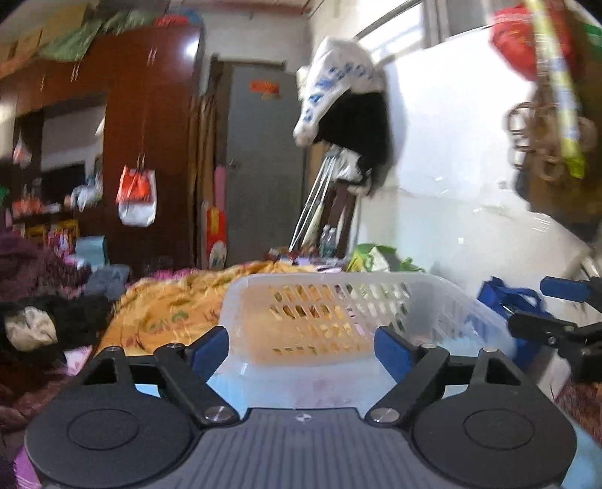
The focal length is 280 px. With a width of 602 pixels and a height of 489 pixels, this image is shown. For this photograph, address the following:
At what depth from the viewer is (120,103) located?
1675 millimetres

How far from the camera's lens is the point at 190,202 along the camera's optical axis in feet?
7.334

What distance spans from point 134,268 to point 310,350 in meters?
2.323

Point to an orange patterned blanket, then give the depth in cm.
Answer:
(169,305), 100.0 cm

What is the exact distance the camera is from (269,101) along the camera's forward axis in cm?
232.3

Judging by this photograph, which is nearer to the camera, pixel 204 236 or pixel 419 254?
pixel 419 254

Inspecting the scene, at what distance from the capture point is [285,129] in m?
2.475

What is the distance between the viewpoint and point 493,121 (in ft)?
2.147

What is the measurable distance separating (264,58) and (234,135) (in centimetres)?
94.3

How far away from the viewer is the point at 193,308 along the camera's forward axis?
969mm

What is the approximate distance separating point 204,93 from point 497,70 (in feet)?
8.342

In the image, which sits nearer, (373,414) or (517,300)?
(373,414)

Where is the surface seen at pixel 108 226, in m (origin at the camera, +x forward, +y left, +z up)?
(1.979, 1.651, 0.346)

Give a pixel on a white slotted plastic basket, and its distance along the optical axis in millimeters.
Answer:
[339,293], 360 millimeters

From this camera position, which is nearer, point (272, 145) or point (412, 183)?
point (412, 183)

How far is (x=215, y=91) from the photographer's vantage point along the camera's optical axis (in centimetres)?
229.0

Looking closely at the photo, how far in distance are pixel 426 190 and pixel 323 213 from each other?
0.900m

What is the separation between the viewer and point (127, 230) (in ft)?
6.716

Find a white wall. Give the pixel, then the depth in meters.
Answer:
(452, 169), 0.886 meters

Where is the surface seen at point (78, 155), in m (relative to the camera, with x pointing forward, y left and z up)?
(2.020, 2.270, 1.134)
